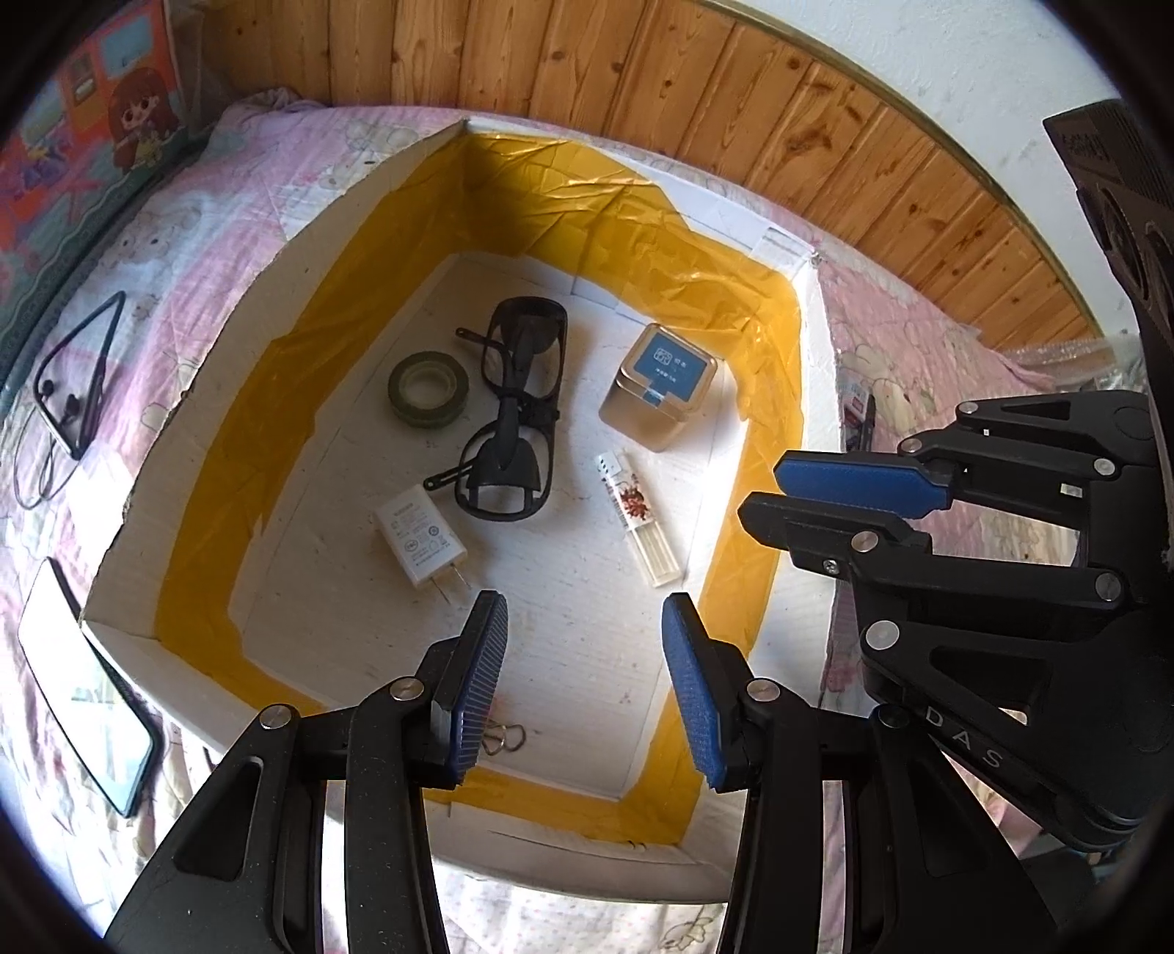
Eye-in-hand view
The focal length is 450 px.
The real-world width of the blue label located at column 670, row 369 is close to 3.4 centimetres.
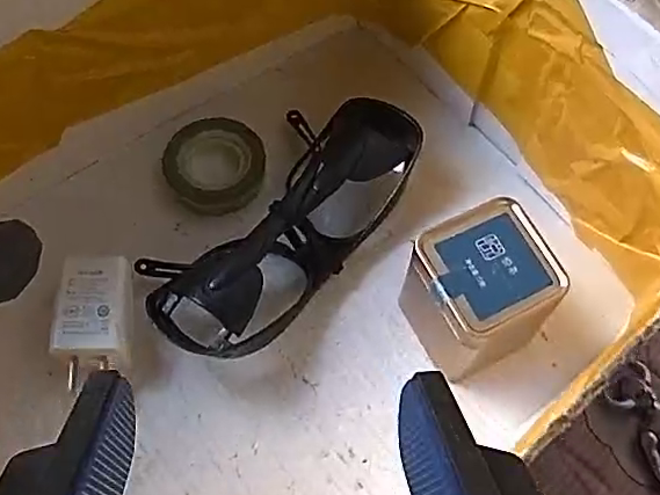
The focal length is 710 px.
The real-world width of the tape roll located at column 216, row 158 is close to 4.7 centimetres.
